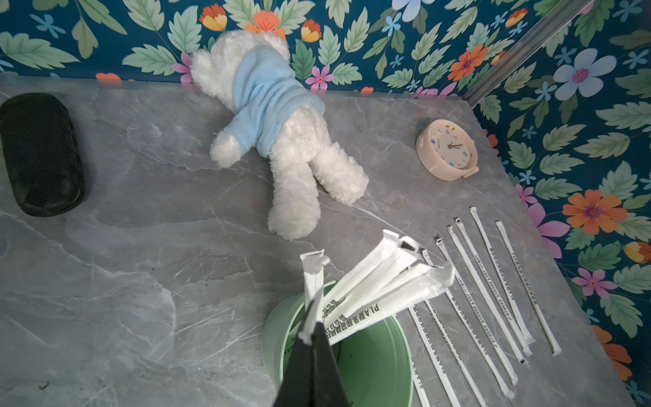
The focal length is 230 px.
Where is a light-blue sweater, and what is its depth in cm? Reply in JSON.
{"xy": [270, 95], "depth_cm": 30.4}
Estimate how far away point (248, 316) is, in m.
0.292
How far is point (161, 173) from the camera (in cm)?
33.0
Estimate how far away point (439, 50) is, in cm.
49.1
